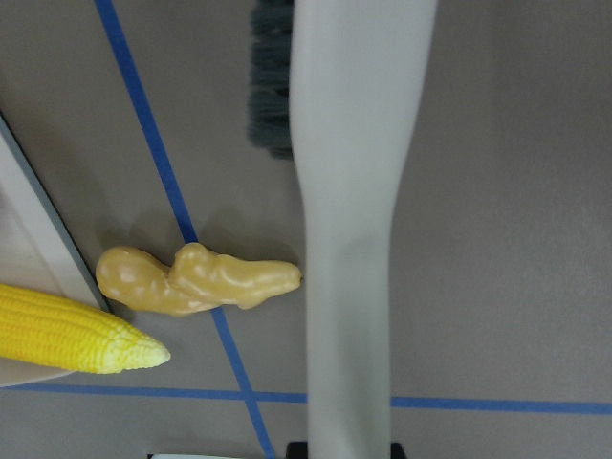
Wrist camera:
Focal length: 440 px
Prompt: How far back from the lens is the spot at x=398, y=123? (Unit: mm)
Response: ~105mm.

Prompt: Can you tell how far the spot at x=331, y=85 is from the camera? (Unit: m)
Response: ~0.099m.

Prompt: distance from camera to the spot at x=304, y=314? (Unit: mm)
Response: ~295mm.

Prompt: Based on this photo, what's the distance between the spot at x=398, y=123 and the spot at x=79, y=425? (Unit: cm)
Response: ~45.8cm.

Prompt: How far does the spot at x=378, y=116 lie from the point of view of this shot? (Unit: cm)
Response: ~10.3cm.

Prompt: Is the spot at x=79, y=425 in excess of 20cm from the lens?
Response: Yes.

